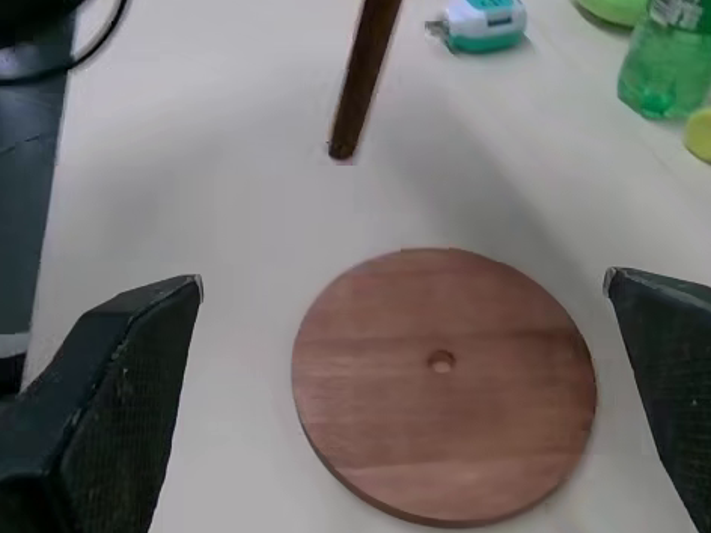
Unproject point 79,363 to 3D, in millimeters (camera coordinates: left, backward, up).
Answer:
(31, -67, -11)

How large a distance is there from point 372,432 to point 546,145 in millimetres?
231

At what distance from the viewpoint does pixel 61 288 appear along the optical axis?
0.319 metres

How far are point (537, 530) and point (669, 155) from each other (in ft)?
0.846

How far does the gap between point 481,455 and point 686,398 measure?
0.178 m

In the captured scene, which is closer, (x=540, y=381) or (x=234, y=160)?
(x=540, y=381)

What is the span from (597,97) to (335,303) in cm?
25.8

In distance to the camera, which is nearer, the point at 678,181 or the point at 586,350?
the point at 586,350

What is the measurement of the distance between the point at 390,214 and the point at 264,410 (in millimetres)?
135

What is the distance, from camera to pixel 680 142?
1.261 feet

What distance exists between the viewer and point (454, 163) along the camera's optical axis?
37.5 centimetres

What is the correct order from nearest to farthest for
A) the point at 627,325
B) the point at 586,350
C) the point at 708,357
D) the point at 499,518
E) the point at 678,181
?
the point at 708,357 < the point at 627,325 < the point at 499,518 < the point at 586,350 < the point at 678,181

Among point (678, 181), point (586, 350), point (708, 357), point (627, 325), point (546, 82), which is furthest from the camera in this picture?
point (546, 82)

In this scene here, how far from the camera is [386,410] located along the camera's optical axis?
261 millimetres

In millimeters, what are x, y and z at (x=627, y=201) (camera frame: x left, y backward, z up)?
(-162, -354, 39)

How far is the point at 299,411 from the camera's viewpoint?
0.261 m

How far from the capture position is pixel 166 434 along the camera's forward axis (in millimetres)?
84

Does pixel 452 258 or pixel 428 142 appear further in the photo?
pixel 428 142

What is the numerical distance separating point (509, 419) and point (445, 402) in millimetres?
28

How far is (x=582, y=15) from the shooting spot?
1.584ft

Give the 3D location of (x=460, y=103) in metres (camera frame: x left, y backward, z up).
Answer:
(-0.074, -0.416, 0.116)

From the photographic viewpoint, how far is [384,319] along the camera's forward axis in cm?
28.9

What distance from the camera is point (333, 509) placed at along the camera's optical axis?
0.800 feet
